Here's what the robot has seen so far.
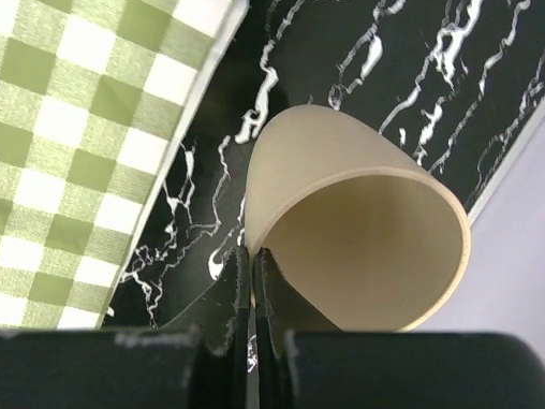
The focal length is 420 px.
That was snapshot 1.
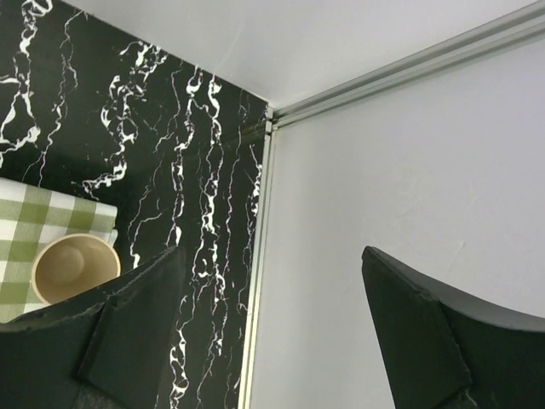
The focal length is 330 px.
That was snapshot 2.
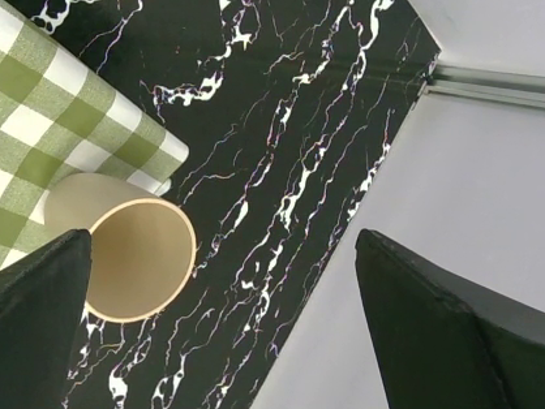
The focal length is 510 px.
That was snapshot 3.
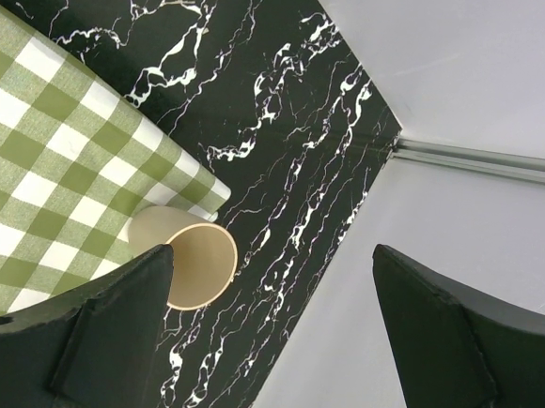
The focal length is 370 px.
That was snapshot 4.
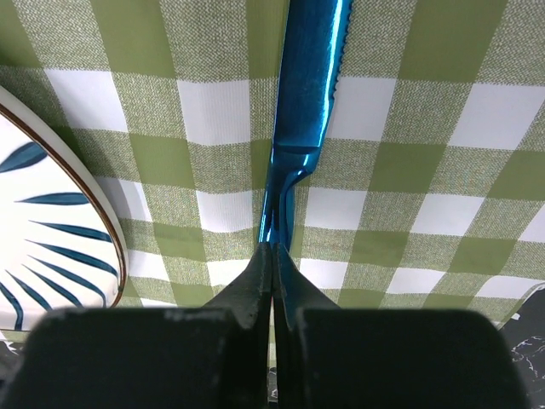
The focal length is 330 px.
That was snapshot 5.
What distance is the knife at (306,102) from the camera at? 11.7 cm.
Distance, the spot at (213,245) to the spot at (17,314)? 16.1 cm.
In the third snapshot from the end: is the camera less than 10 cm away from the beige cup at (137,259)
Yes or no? No.
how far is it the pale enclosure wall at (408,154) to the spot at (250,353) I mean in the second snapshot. 43.1 cm.
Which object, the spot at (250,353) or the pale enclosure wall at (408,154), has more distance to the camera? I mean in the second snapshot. The spot at (250,353).
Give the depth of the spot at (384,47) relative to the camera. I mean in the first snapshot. 28.0 cm.
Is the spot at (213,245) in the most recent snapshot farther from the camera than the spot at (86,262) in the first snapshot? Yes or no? No.
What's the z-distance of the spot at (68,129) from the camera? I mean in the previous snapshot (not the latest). 30.7 cm.
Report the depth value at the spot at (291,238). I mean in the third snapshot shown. 53.7 cm.
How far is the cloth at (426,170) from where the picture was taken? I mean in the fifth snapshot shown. 13.5 cm.
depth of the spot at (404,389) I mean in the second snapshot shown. 10.1 cm.
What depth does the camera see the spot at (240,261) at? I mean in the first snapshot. 12.7 cm.
